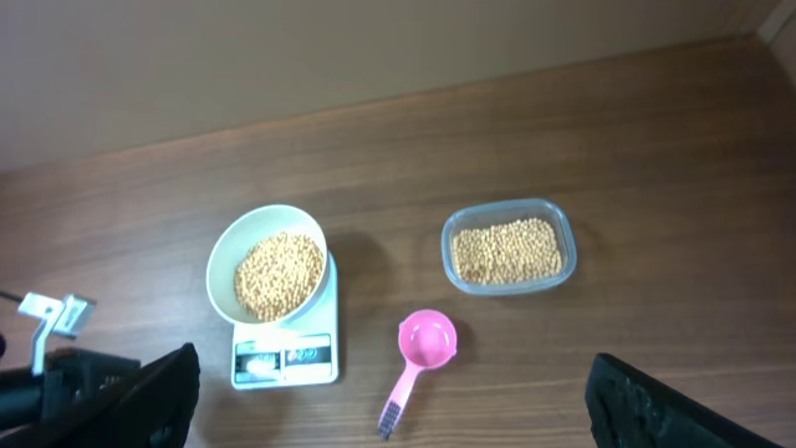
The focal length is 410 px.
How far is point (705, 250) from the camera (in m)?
0.53
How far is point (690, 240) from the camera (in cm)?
54.0
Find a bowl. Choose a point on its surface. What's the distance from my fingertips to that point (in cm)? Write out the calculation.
Where the fingertips would meet: at (392, 371), depth ~ 9.5 cm
Bowl: at (479, 217), depth ~ 54.7 cm
Ahead = object depth - fingertip depth = 54.7 - 9.5 = 45.2 cm
Right of the fingertips ~ 11.7 cm
Down from the fingertips ~ -4.3 cm
Distance = sqrt(ahead**2 + right**2 + down**2) = sqrt(45.2**2 + 11.7**2 + (-4.3)**2) = 46.9 cm
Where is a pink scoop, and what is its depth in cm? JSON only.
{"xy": [427, 331], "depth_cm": 52.8}
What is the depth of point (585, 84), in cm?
68.9
